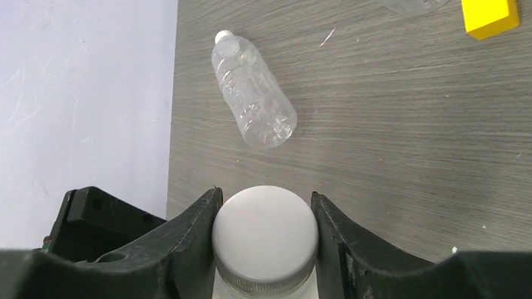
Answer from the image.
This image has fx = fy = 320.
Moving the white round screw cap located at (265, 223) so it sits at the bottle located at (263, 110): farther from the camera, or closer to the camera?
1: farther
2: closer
1
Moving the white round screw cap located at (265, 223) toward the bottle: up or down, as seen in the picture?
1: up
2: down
1
